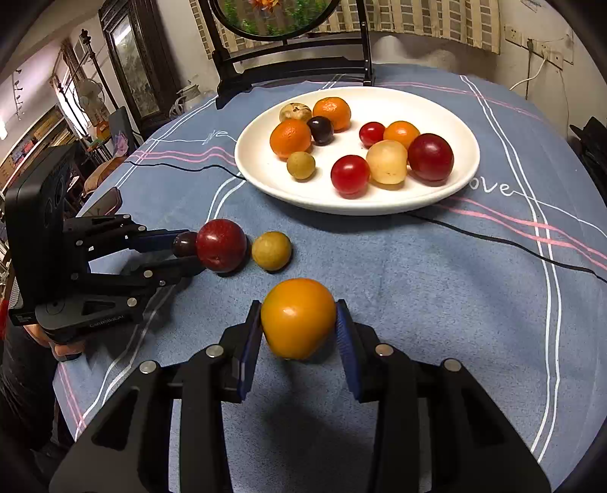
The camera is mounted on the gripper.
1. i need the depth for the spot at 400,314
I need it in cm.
About 12.7 cm.
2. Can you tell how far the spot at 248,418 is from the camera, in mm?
About 107 mm.
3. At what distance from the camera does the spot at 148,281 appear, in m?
0.134 m.
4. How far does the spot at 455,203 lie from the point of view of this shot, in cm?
16.2 cm from the camera.
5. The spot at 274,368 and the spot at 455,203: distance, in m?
Around 0.184 m, point to point.
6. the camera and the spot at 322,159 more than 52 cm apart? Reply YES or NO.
NO
